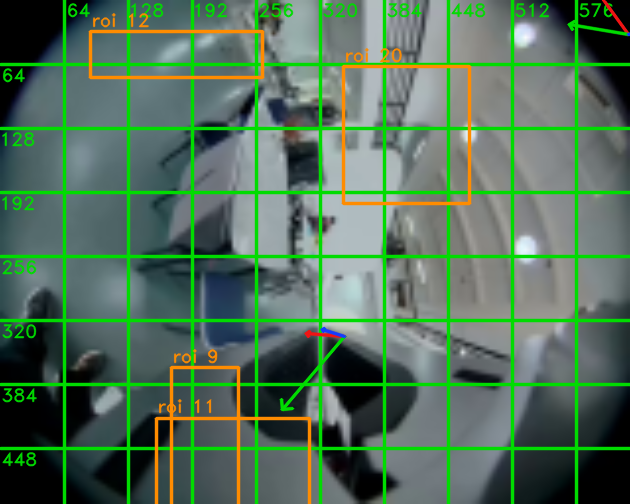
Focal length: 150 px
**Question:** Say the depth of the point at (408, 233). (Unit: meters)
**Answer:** Close to 7.07 m.

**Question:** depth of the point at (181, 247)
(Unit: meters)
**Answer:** 0.48 m from the camera.

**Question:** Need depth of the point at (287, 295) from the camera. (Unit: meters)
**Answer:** Maybe 3.22 m.

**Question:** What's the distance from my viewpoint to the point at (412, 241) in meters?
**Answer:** That's 7.00 m.

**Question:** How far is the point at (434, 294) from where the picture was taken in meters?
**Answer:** Depth: 5.70 m.

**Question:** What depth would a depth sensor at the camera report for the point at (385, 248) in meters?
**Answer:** Looks like 4.98 m.

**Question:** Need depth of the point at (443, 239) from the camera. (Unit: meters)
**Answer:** I'd say 5.08 m.

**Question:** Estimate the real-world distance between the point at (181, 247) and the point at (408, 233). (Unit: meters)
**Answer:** Close to 8.54 m.

